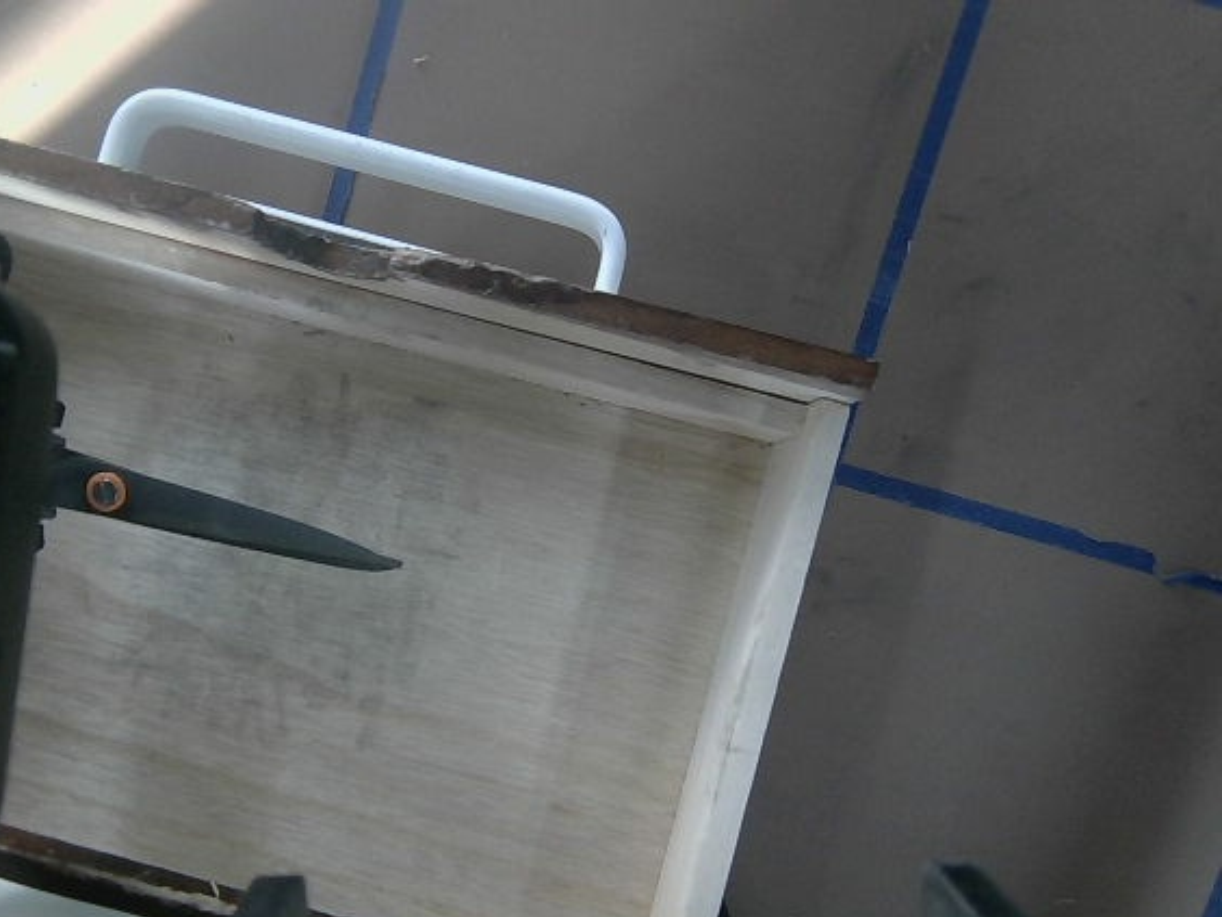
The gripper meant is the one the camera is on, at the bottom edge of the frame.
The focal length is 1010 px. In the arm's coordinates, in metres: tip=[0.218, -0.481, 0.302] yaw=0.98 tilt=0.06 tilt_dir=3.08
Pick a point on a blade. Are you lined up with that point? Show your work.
Blade: at (92, 486)
Spot straight below the gripper: (590, 666)
Gap right in the picture ~ -0.114 m
Gap up in the picture ~ 0.066 m
Picture right, in the arm's axes = (cos(yaw), sin(yaw)) = (cos(0.98), sin(0.98)) = (0.557, 0.830)
Picture up, in the arm's axes = (-sin(yaw), cos(yaw)) = (-0.830, 0.557)
Move = gap right * picture right + gap up * picture up = -0.114 * (0.557, 0.830) + 0.066 * (-0.830, 0.557) = (-0.118, -0.058) m
Target = tip + move = (0.218, -0.481) + (-0.118, -0.058) = (0.100, -0.539) m
Distance to move = sqrt((-0.118)**2 + (-0.058)**2) = 0.131 m
Lined up (within 0.02 m)? 0.131 >= 0.02, so no
